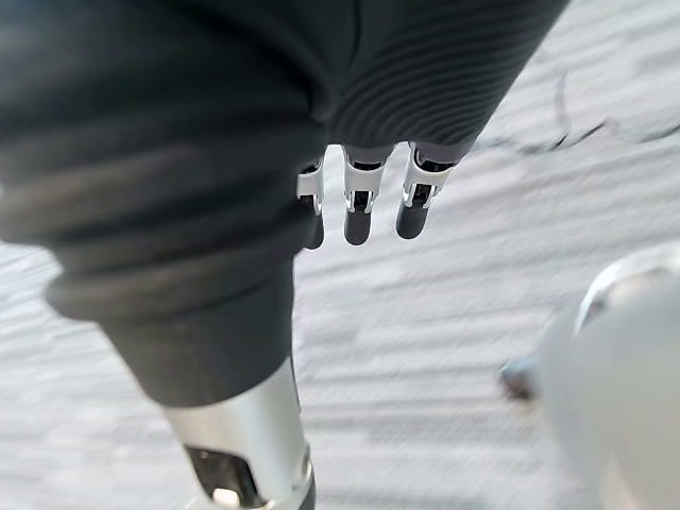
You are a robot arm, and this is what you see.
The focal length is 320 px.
**Question:** Work out how far the spot at pixel (344, 436) is from the camera's viewpoint.
a. 288 mm
b. 597 mm
**Answer:** b

**Question:** Work out how far the spot at pixel (339, 454) is from the camera's viewpoint.
a. 1356 mm
b. 593 mm
c. 2051 mm
d. 897 mm
**Answer:** b

**Question:** Work out how far the spot at pixel (80, 486) is from the camera's viewpoint.
a. 6087 mm
b. 857 mm
c. 3166 mm
d. 1647 mm
**Answer:** b

